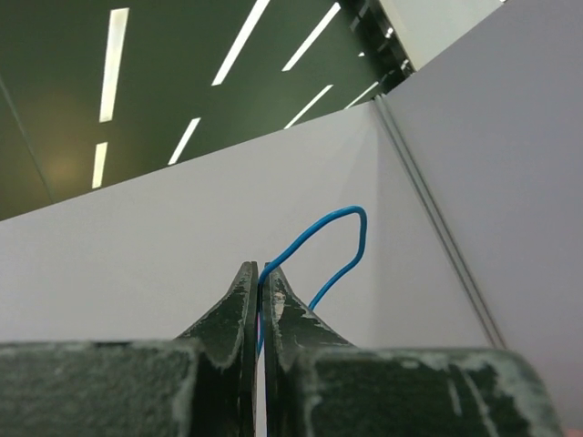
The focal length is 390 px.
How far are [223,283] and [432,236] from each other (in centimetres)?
58.7

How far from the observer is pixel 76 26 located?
6.676ft

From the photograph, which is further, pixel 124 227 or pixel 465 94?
pixel 465 94

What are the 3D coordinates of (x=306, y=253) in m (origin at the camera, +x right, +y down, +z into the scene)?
(0.031, 0.076, 0.861)

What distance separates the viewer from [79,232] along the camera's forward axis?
25.99 inches

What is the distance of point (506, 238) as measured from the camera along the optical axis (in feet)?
3.11

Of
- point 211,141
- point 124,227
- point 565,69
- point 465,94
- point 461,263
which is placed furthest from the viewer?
point 211,141

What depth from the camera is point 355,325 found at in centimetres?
87.7

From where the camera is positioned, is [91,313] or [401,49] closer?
[91,313]

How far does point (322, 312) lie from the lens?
0.85m

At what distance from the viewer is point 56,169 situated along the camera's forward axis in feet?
8.67

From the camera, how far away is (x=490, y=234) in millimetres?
978

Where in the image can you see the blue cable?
[321, 224]

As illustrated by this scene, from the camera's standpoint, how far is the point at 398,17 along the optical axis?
3304mm

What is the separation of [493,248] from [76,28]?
2243 mm

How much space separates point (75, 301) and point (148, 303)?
4.72 inches

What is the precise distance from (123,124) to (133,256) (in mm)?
2338

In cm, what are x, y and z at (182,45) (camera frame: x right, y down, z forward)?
(-70.6, -111.4, 249.6)
